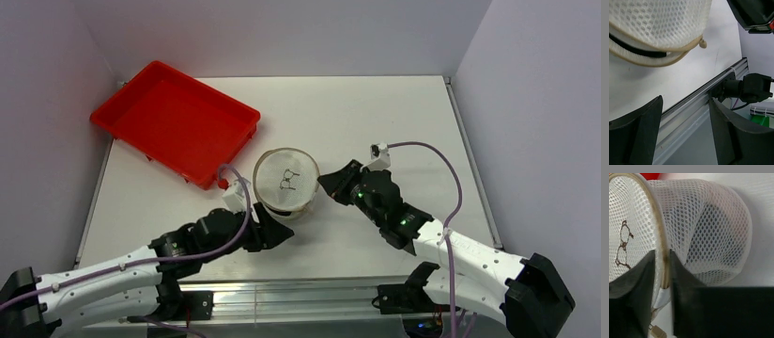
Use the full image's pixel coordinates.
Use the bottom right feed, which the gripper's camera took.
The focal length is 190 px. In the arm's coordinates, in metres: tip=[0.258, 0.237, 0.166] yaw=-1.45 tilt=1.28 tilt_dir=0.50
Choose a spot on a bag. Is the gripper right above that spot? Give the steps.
Bag: at (703, 229)
Where the gripper would land: (661, 255)
Offset right in the image ~ -0.006 m (measured in the arm's xy plane; from this camera angle, the point appears right of the landing spot)
Offset up in the image ~ 0.032 m
Image right, in the arm's axes = (cos(yaw), sin(yaw)) = (cos(-1.45), sin(-1.45)) = (0.121, -0.993)
Image up, in the arm's axes = (-sin(yaw), cos(yaw)) = (0.993, 0.121)
Move = offset right * image right + offset up * image up = -0.006 * (0.121, -0.993) + 0.032 * (0.993, 0.121) = (0.031, 0.010) m
Target = tip + move = (0.258, 0.237) + (0.031, 0.010) = (0.289, 0.247) m
Distance to move = sqrt(0.031**2 + 0.010**2) = 0.033 m
Lined up (within 0.02 m)? 0.033 >= 0.02, so no
